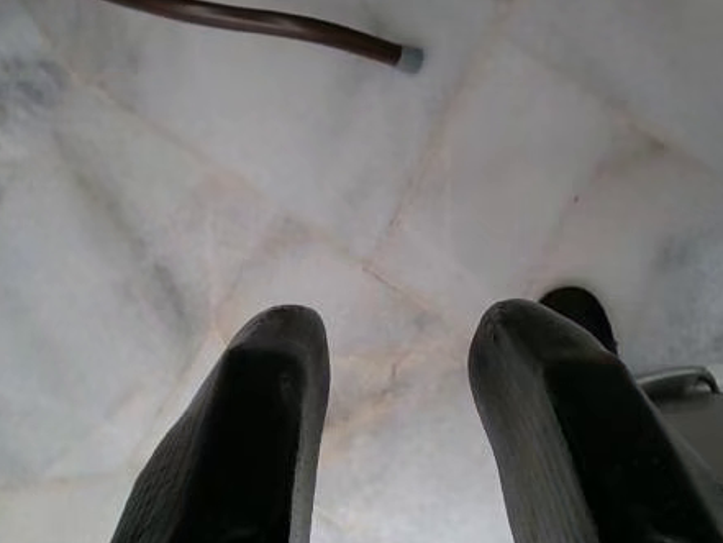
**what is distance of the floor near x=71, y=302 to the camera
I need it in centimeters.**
about 77 cm

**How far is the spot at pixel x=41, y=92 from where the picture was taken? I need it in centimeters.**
about 78 cm

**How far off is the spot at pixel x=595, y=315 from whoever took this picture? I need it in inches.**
about 25 in

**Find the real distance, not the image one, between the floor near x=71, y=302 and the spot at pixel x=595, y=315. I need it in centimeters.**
about 58 cm

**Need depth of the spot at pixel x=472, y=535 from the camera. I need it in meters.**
about 0.66 m

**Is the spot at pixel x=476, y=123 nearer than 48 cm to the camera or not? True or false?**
false

